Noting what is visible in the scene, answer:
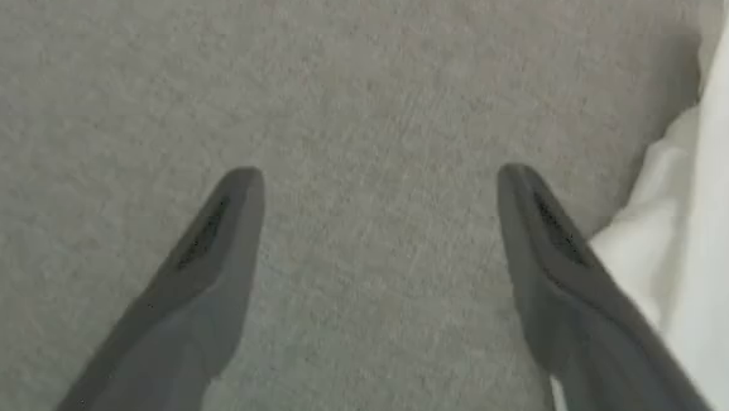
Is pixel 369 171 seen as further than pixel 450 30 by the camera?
No

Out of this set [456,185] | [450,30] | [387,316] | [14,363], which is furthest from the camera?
[450,30]

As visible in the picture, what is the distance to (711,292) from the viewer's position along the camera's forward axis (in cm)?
19.1

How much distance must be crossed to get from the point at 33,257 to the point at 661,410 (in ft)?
0.503

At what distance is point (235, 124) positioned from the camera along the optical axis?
19.3 cm

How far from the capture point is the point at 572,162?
0.220 meters

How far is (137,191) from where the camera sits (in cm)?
17.8

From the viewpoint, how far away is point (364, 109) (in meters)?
0.207

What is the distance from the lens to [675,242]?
0.196 meters

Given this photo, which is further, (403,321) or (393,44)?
(393,44)

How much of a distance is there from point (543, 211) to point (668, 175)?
0.123 m

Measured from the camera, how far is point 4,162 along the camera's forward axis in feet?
0.565

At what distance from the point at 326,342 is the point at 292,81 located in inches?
3.33

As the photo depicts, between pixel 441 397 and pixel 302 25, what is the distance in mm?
129

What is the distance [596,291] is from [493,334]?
0.100 m

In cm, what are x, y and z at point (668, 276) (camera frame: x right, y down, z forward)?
(9.2, 2.1, 19.2)

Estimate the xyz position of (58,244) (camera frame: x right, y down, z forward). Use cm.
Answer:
(-8.3, 1.0, 16.8)

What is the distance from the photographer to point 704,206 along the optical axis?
199 mm

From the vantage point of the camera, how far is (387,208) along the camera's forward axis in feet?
0.640

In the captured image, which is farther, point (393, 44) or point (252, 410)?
point (393, 44)

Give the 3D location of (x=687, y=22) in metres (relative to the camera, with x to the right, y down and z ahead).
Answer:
(0.143, -0.081, 0.268)

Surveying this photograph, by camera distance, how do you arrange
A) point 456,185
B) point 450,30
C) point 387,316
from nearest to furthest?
point 387,316, point 456,185, point 450,30

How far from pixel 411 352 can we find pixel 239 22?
122 mm
